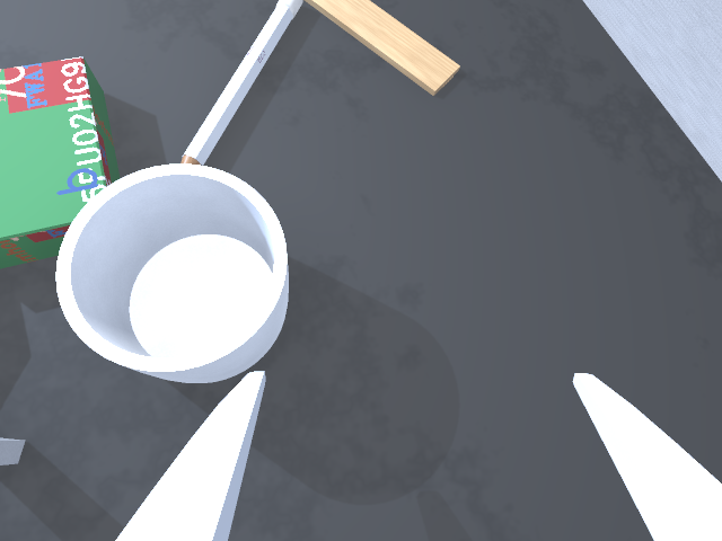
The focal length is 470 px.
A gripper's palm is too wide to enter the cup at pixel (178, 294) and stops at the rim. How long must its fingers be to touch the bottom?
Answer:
5 centimetres
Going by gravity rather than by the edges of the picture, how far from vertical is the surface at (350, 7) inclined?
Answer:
90 degrees
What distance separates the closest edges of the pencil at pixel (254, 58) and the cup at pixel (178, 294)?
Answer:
2 centimetres
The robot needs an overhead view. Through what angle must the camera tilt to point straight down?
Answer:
20 degrees
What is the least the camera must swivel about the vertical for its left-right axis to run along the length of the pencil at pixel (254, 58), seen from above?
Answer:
69 degrees
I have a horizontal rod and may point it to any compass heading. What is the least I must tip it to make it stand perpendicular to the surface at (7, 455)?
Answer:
0 degrees
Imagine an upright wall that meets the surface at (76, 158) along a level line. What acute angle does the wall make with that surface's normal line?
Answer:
0 degrees
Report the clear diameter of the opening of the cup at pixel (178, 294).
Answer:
6 centimetres
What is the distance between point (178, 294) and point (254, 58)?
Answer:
13 centimetres
